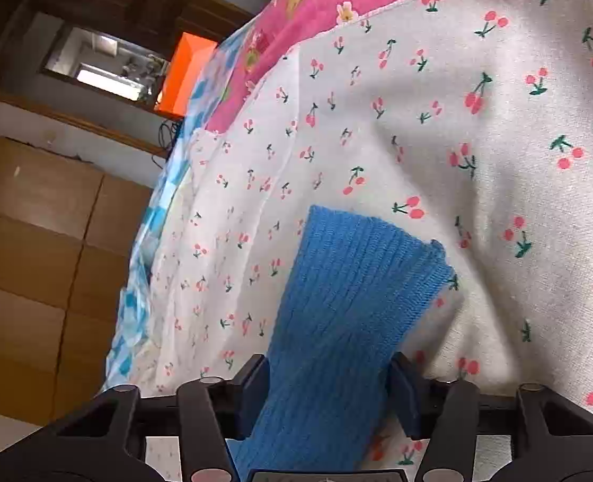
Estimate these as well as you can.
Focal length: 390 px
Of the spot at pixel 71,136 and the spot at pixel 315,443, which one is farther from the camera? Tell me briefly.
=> The spot at pixel 71,136 is deeper.
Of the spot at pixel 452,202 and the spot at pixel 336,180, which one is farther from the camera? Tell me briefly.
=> The spot at pixel 336,180 is deeper.
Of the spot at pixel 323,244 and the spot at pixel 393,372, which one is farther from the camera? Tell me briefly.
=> The spot at pixel 323,244 is deeper.
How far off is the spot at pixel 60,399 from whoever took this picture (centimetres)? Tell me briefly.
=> The depth is 207.0 centimeters.
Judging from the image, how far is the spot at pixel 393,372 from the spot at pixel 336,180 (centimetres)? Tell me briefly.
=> About 13.6 centimeters, straight-line.
